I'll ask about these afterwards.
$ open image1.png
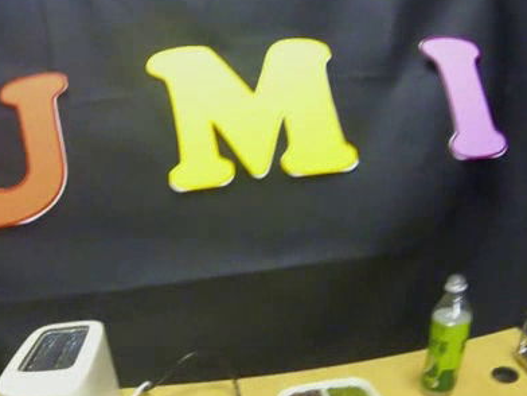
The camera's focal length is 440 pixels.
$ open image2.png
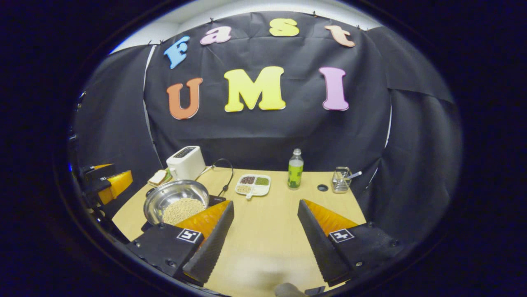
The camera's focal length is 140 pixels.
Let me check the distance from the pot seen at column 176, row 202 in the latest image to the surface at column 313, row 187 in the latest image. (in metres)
0.617 m
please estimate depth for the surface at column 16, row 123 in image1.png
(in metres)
0.644 m
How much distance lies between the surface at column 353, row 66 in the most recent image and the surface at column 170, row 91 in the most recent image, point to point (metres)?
1.214 m
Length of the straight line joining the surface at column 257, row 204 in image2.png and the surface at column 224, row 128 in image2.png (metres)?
0.525 m
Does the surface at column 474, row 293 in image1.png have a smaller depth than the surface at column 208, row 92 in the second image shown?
nope
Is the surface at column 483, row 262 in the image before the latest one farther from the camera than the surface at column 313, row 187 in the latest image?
yep
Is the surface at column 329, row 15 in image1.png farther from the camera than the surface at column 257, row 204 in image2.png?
yep
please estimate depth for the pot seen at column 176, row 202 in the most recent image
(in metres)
0.406 m
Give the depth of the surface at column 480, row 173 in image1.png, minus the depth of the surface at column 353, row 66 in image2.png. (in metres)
0.357 m
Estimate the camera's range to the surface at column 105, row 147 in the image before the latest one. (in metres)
0.687 m
